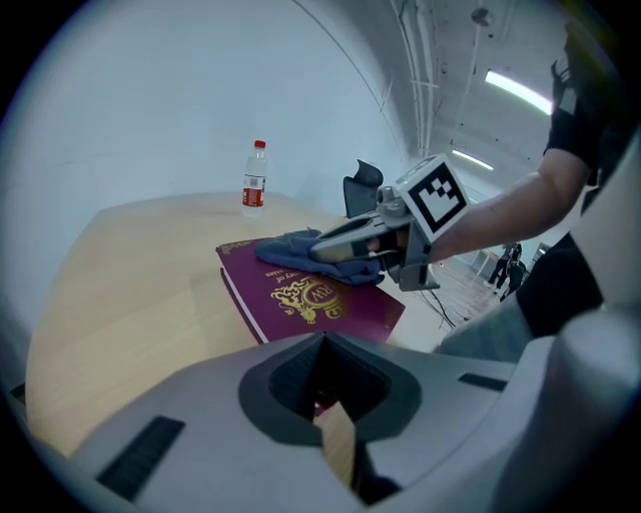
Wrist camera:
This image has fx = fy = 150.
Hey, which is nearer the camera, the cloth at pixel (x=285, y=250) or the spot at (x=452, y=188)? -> spot at (x=452, y=188)
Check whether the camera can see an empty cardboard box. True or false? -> False
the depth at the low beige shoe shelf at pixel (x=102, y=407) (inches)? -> Not found
